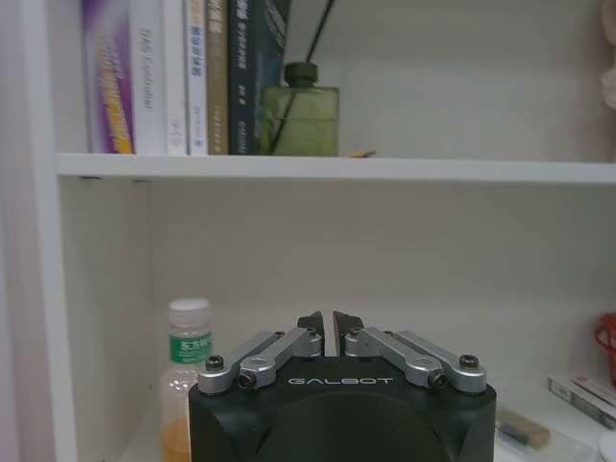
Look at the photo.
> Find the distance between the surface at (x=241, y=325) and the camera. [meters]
0.589 meters
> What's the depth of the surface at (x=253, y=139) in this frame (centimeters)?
38.9 centimeters
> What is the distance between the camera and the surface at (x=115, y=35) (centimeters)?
36.5 centimeters
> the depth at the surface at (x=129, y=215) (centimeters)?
47.7 centimeters
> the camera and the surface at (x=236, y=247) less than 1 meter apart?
Yep
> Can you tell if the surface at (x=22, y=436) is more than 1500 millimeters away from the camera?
Nope
